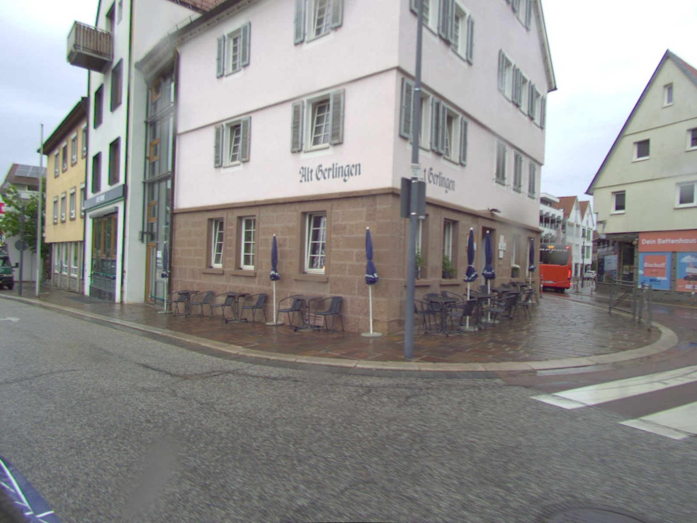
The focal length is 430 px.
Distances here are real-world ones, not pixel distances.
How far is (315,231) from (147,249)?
30.4ft

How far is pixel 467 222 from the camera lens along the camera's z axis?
1151 cm

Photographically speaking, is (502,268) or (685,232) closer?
(502,268)

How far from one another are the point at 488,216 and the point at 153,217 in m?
12.6

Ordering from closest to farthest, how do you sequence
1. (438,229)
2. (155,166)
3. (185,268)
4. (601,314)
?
1. (438,229)
2. (601,314)
3. (185,268)
4. (155,166)

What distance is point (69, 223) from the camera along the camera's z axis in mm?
27558

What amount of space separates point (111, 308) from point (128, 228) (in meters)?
3.03

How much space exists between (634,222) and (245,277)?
67.0 ft

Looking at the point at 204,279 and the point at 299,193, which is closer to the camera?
the point at 299,193

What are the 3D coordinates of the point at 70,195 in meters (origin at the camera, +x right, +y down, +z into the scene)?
(-17.72, -4.11, 27.90)

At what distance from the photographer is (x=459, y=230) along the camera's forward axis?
1117cm

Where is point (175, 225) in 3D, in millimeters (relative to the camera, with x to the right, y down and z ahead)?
(-5653, -1146, 14250)

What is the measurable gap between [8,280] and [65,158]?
8.39 metres

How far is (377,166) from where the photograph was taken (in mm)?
9143

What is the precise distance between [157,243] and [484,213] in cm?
1140

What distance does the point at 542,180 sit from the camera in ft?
54.5

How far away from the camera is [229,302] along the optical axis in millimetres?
11965

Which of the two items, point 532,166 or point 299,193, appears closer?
point 299,193

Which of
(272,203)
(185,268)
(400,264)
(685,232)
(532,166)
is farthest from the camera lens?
(685,232)

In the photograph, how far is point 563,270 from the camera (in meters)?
26.4

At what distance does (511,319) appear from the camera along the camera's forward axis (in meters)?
10.7

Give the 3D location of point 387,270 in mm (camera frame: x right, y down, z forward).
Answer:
(800, 174, 8761)

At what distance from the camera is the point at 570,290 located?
26805 millimetres
